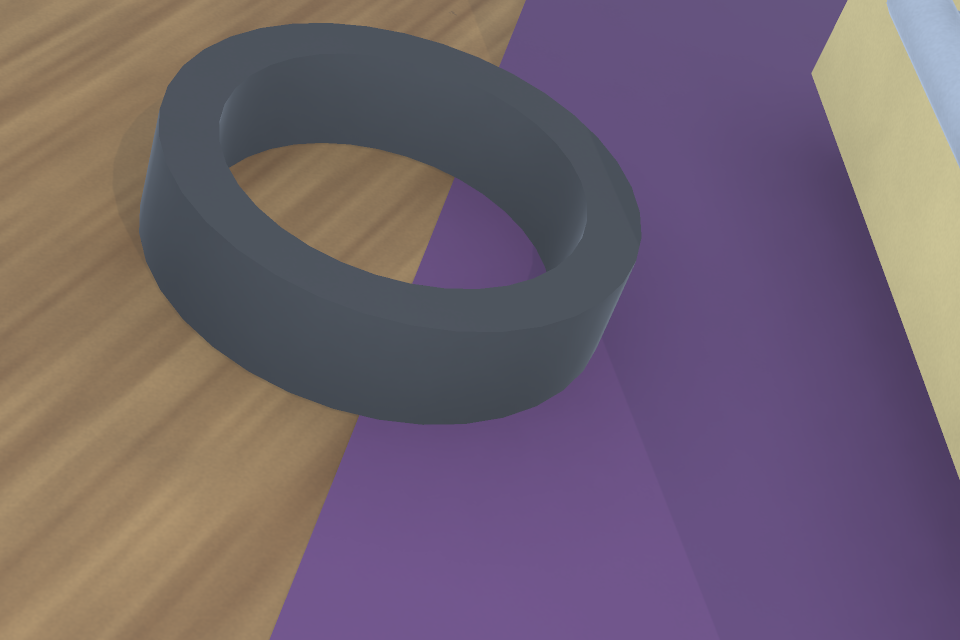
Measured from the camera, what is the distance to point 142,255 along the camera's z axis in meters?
0.32

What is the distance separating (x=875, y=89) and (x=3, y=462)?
0.721 feet

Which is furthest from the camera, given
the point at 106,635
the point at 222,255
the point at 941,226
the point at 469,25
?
the point at 469,25

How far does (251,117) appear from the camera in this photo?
346mm

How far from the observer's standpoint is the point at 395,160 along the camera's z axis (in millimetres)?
372

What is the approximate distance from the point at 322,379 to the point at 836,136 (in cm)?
16.4

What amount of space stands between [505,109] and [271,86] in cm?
5.1

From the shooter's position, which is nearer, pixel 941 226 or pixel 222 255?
pixel 222 255

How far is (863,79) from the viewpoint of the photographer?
1.288 ft

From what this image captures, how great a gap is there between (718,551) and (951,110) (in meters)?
0.09

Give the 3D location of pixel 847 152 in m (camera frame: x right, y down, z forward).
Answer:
(0.088, -0.040, 0.393)

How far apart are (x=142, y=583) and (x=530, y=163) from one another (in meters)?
0.14

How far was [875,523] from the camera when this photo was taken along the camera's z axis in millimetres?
325

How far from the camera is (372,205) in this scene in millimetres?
356

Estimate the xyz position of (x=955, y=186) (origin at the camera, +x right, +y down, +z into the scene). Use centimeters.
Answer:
(9.8, -2.8, 33.9)

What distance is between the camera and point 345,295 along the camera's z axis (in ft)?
0.96

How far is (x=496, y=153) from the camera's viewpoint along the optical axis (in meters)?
0.36

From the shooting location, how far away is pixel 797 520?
1.045ft

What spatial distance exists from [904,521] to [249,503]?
0.13 meters

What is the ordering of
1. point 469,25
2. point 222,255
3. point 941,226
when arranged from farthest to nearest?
point 469,25
point 941,226
point 222,255

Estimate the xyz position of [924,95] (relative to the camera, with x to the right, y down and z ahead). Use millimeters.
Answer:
(98, -49, 360)

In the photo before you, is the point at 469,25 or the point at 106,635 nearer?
the point at 106,635

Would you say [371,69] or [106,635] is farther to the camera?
[371,69]
